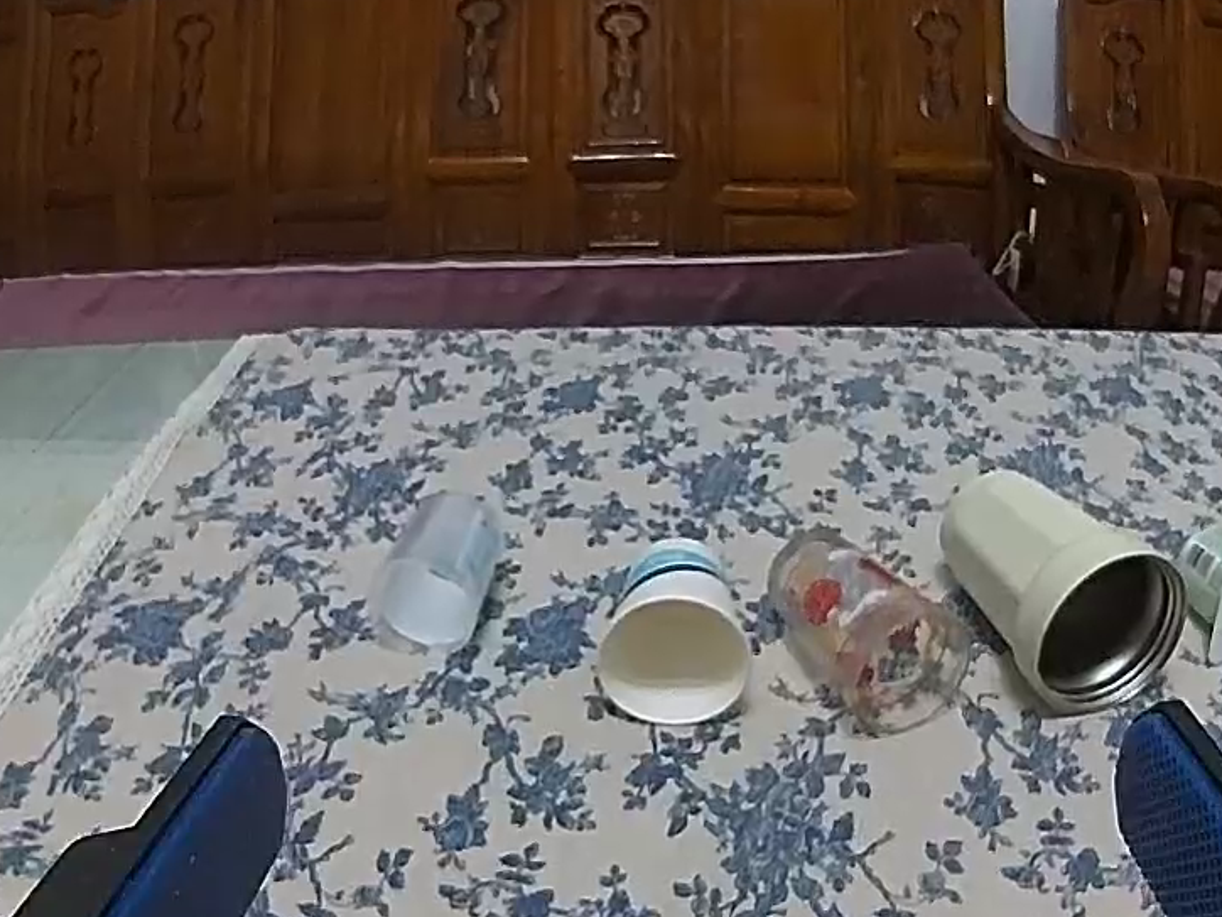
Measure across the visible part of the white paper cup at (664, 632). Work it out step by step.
True span ≈ 6.4 cm
Endpoints: (605, 632), (745, 632)
Apparent span = 745 − 605 = 140 px
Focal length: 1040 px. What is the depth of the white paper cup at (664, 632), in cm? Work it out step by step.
Distance from the camera = focal length × true span / apparent span = 1040 × 6.4 / 140 = 47.5 cm
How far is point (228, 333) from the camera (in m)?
1.262
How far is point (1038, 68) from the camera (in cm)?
159.9
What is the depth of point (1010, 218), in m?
1.477
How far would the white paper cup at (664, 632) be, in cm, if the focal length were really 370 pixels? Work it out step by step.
Distance from the camera = focal length × true span / apparent span = 370 × 6.4 / 140 = 16.9 cm
